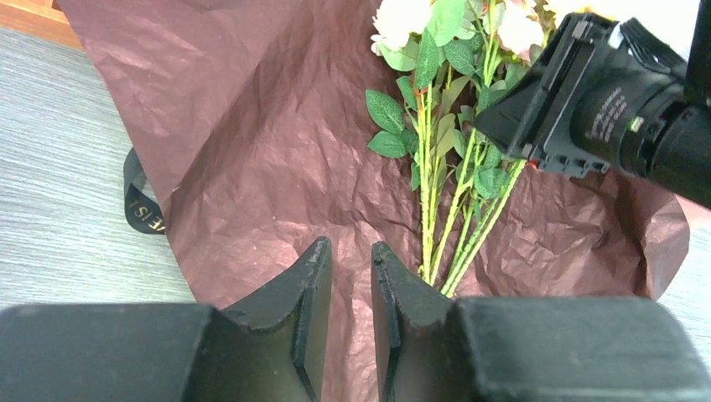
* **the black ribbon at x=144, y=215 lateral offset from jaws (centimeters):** left 16.4
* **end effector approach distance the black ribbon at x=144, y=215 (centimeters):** 9.3
